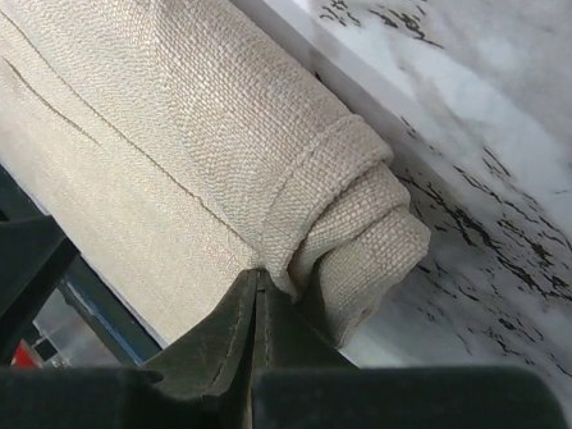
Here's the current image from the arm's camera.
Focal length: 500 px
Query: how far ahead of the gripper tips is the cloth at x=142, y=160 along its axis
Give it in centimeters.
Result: Looks like 2.9 cm.
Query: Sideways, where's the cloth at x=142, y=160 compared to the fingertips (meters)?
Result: My estimate is 0.035 m left.
